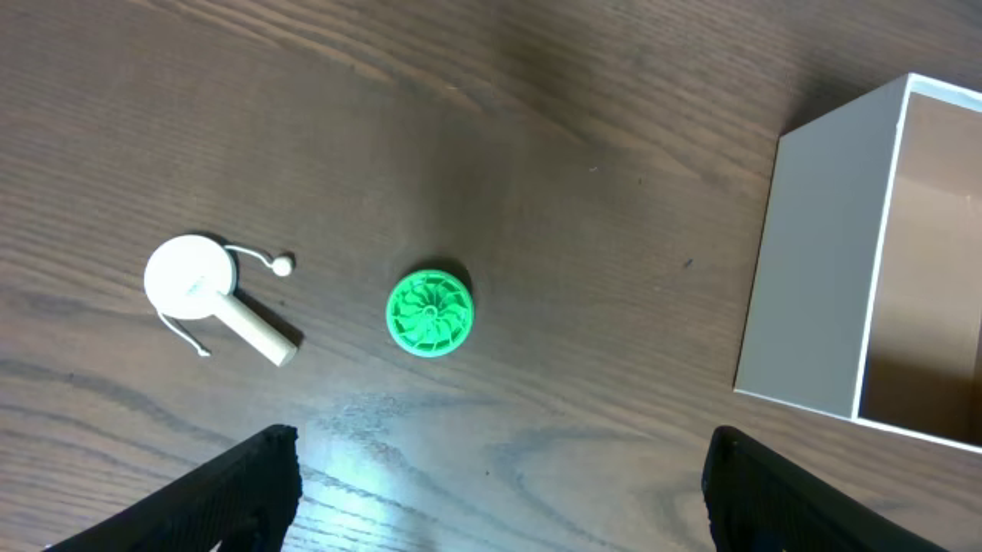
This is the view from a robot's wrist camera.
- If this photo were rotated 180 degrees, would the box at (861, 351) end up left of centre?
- Yes.
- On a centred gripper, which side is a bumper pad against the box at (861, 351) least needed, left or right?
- Left.
